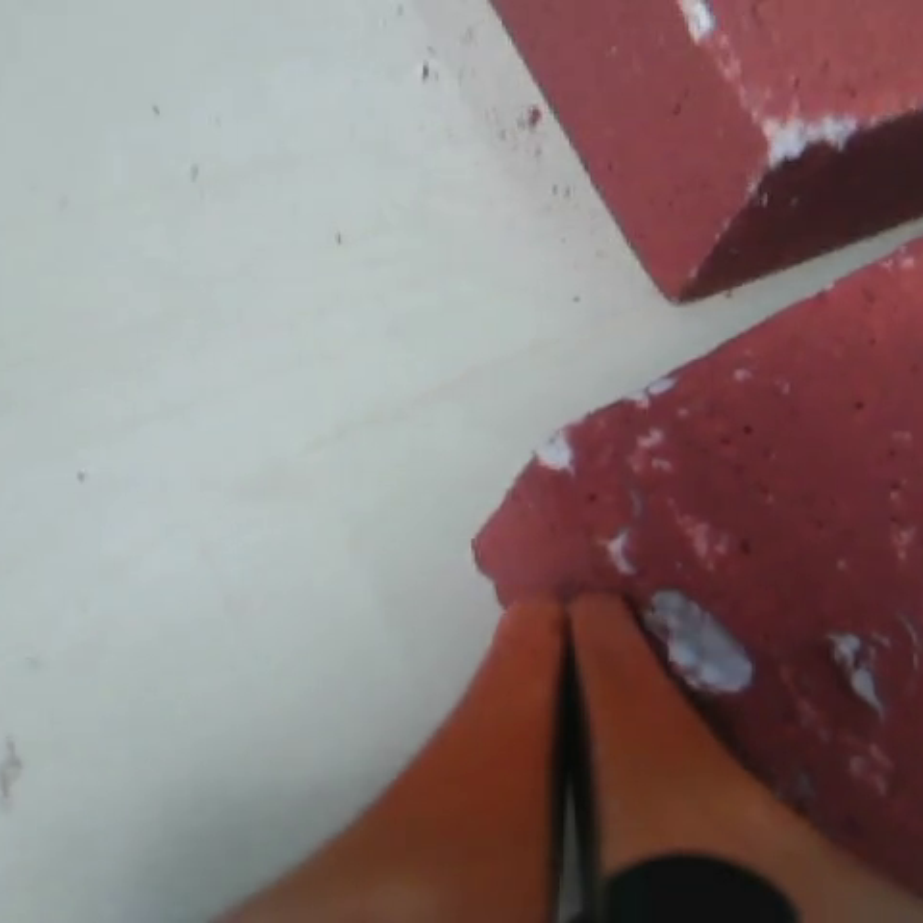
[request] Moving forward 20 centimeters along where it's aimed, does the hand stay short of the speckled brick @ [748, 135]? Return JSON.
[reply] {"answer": false}
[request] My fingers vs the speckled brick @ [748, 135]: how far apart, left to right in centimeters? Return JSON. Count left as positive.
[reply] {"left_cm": -3.1}
